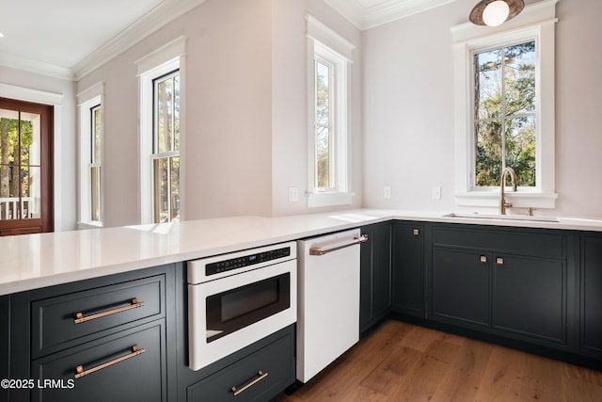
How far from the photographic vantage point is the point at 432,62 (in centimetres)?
297

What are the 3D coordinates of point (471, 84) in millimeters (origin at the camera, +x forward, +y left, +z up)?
(2836, -1500, 1024)

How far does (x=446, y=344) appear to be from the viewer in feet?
7.44

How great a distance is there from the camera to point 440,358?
207 centimetres

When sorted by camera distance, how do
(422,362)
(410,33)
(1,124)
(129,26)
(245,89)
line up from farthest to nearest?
(1,124)
(129,26)
(410,33)
(245,89)
(422,362)

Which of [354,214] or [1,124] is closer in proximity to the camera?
[354,214]

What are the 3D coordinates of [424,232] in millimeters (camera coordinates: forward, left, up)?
(2447, -938, -235)

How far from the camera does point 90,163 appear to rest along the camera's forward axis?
496 cm

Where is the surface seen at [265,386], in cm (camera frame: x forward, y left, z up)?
(151, 16, -87)

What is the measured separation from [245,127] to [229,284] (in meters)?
1.56

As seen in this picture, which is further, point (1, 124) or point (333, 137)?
point (1, 124)

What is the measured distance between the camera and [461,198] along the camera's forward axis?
9.23 ft

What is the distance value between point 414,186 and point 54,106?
206 inches

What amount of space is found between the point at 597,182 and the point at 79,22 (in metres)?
5.05

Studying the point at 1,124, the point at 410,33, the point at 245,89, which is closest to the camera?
the point at 245,89

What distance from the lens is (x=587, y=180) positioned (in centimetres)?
233

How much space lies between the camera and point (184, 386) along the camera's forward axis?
1200 millimetres

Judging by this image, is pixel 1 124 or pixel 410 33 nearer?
pixel 410 33

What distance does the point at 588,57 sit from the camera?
2314 mm

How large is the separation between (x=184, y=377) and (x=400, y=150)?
268cm

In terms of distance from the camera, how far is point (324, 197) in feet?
9.38

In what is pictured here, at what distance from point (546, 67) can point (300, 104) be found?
74.0 inches

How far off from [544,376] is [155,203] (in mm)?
3722
